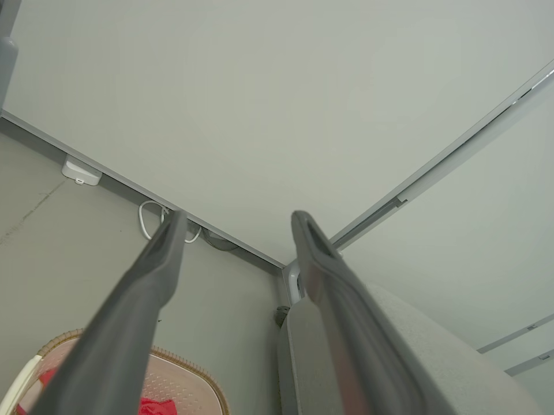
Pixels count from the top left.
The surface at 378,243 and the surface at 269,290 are 39.9 centimetres apart.
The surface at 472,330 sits 132.8 centimetres from the camera.
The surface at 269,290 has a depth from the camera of 97.6 centimetres.
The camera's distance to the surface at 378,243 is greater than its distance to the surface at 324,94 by 32.2 centimetres.
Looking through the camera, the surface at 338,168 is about 78.1 centimetres away.
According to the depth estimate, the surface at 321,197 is 83.5 centimetres from the camera.
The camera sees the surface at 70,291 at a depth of 51.9 centimetres.
